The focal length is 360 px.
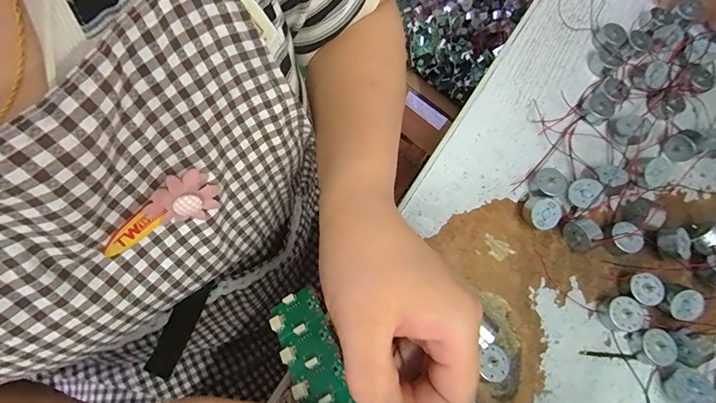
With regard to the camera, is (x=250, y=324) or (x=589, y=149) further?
(x=250, y=324)

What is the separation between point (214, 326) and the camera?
0.363m

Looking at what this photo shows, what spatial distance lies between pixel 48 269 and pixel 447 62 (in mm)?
503

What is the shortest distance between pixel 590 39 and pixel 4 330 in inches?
18.65

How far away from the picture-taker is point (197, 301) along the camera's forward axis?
336 millimetres

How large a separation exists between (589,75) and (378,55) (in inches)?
8.20

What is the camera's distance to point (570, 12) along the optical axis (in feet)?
1.172

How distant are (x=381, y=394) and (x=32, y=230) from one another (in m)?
0.165

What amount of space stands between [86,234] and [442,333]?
169 millimetres

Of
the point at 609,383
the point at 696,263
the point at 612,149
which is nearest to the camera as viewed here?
the point at 609,383

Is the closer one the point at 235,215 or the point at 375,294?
the point at 375,294

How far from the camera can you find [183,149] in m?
0.192

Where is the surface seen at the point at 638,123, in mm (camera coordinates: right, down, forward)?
(230, -64, 298)

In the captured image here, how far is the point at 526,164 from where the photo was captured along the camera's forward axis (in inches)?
11.69

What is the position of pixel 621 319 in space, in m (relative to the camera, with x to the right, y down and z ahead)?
(0.180, 0.081, 0.250)

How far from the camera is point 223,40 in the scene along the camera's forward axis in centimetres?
17.9

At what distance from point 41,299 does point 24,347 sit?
3.0 cm

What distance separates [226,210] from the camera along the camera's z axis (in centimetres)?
22.8

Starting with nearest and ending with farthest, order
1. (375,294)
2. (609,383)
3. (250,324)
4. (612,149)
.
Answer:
(375,294) → (609,383) → (612,149) → (250,324)

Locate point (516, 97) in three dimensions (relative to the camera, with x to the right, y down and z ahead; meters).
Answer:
(0.140, -0.092, 0.321)

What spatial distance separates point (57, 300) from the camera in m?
0.179

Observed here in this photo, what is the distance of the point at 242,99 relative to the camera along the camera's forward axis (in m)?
0.199

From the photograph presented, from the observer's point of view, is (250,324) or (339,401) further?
(250,324)
